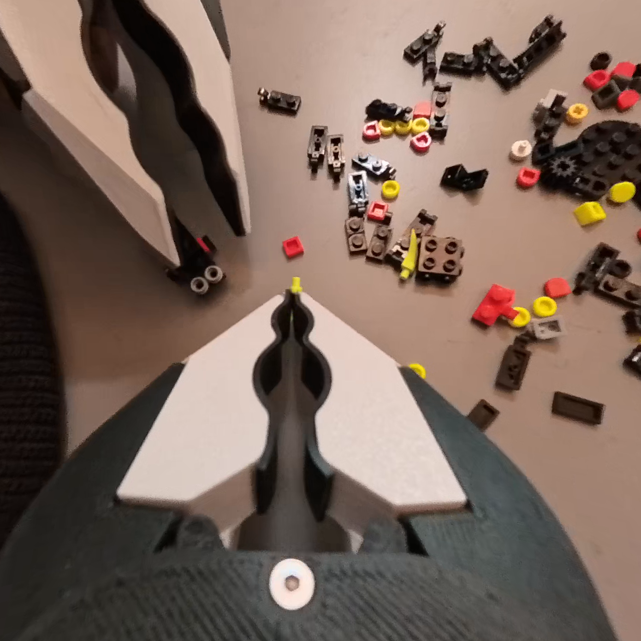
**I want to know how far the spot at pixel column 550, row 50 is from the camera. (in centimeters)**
Roughly 18.9 centimeters from the viewpoint.

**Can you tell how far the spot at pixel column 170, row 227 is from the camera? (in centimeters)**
13.0 centimeters from the camera.

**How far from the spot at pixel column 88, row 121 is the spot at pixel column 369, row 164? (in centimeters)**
11.7 centimeters or so.

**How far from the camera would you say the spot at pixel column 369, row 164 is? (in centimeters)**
That's 17.9 centimeters.

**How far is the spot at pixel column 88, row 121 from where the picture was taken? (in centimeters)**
The depth is 10.9 centimeters.

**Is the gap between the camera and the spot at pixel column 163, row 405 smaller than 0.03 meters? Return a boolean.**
False

